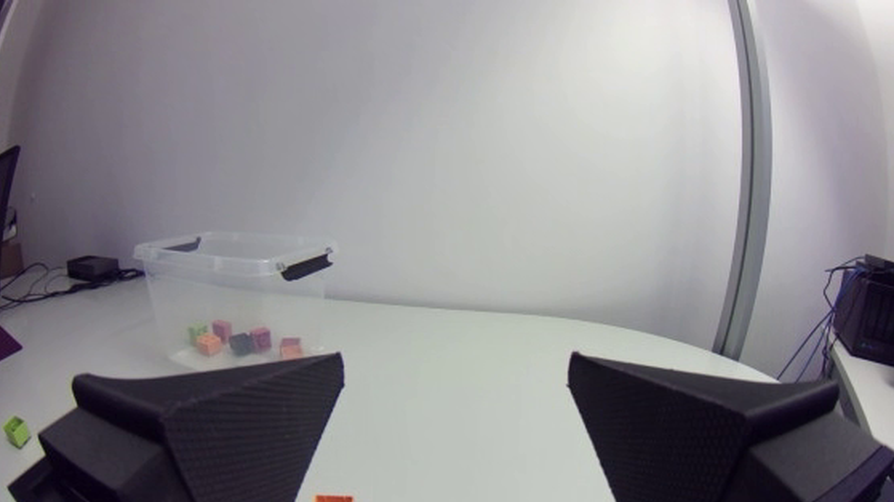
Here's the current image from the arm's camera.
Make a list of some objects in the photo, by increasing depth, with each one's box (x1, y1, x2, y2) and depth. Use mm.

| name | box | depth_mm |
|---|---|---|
| clear plastic bin | [134, 232, 337, 369] | 355 |
| pink cube | [249, 328, 272, 353] | 367 |
| dark blue cube | [229, 333, 254, 357] | 372 |
| orange cube | [195, 333, 222, 357] | 386 |
| orange cube | [280, 337, 304, 360] | 420 |

